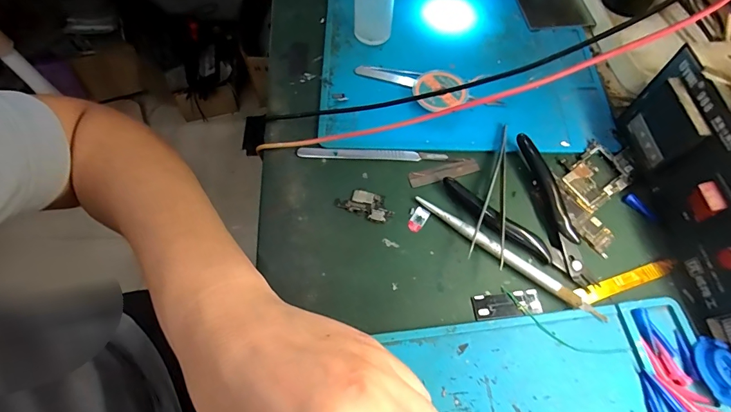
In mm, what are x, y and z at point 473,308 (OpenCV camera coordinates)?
(71, 68, 255)

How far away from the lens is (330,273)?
0.870 feet

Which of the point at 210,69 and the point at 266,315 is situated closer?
the point at 266,315

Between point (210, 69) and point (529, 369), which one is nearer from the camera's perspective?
point (529, 369)

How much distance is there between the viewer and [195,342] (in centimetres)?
17.3

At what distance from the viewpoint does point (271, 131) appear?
1.049 ft

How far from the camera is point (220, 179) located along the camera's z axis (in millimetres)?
1112

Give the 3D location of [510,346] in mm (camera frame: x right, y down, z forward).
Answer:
(92, 89, 243)

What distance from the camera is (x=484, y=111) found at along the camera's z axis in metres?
0.325

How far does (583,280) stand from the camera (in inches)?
10.34

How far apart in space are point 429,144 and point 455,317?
138mm

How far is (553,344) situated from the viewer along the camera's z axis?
0.245 m

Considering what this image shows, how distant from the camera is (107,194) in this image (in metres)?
0.247

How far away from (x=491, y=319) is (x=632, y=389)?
0.292 feet

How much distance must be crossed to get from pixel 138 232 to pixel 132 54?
1.246m

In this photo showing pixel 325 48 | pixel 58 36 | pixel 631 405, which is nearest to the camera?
pixel 631 405

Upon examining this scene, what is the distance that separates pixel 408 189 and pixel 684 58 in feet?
0.660

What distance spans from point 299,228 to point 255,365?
0.127 m

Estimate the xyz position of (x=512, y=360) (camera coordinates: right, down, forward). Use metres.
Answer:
(0.092, 0.096, 0.240)

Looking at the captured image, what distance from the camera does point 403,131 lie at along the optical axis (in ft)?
1.030

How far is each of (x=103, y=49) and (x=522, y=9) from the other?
128.1 centimetres

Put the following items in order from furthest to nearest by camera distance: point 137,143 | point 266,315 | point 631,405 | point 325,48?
point 325,48 > point 137,143 > point 631,405 > point 266,315

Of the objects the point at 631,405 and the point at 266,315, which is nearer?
the point at 266,315
